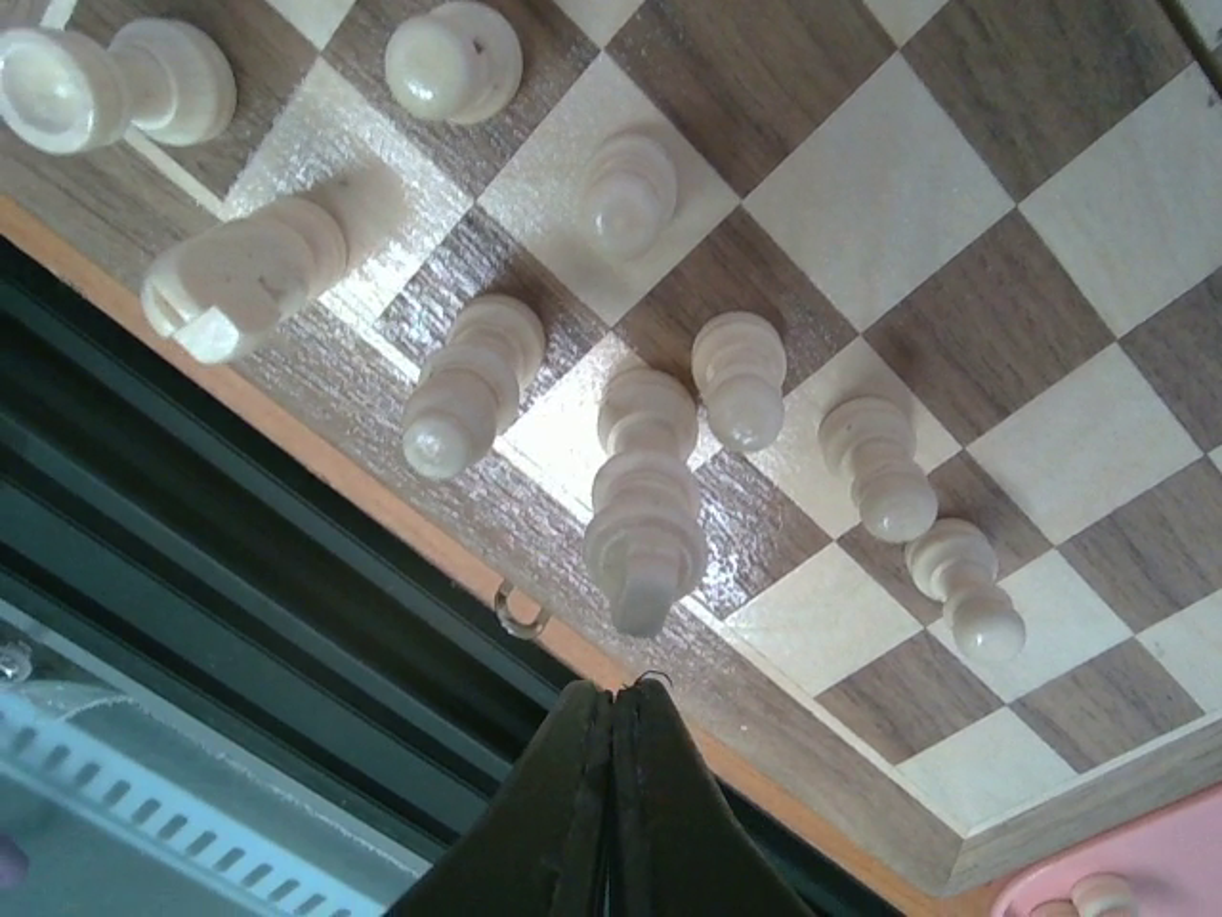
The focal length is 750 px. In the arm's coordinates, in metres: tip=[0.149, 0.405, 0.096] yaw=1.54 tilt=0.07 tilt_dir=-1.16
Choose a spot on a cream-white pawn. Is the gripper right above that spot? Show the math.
Cream-white pawn: pixel (464, 400)
Spot straight below the gripper: (641, 496)
Offset right in the picture ≈ -0.022 m
Offset up in the picture ≈ 0.035 m
Picture right, in the arm's axes = (cos(yaw), sin(yaw)) = (cos(1.54), sin(1.54)) = (0.031, 1.000)
Picture up, in the arm's axes = (-sin(yaw), cos(yaw)) = (-1.000, 0.031)
Move = offset right * picture right + offset up * picture up = -0.022 * (0.031, 1.000) + 0.035 * (-1.000, 0.031) = (-0.036, -0.021) m
New position = tip + move = (0.149, 0.405) + (-0.036, -0.021) = (0.113, 0.384) m
Distance to move = sqrt((-0.036)^2 + (-0.021)^2) = 0.042 m
Lined up (within 0.02 m)? 0.042 >= 0.02, so no
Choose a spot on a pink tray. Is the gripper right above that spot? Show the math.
Pink tray: pixel (1169, 851)
Spot straight below the gripper: (641, 496)
Offset right in the picture ≈ 0.155 m
Offset up in the picture ≈ -0.128 m
Picture right, in the arm's axes = (cos(yaw), sin(yaw)) = (cos(1.54), sin(1.54)) = (0.031, 1.000)
Picture up, in the arm's axes = (-sin(yaw), cos(yaw)) = (-1.000, 0.031)
Move = offset right * picture right + offset up * picture up = 0.155 * (0.031, 1.000) + (-0.128) * (-1.000, 0.031) = (0.133, 0.151) m
New position = tip + move = (0.149, 0.405) + (0.133, 0.151) = (0.282, 0.556) m
Distance to move = sqrt(0.133^2 + 0.151^2) = 0.201 m
Lined up (within 0.02 m)? 0.201 >= 0.02, so no
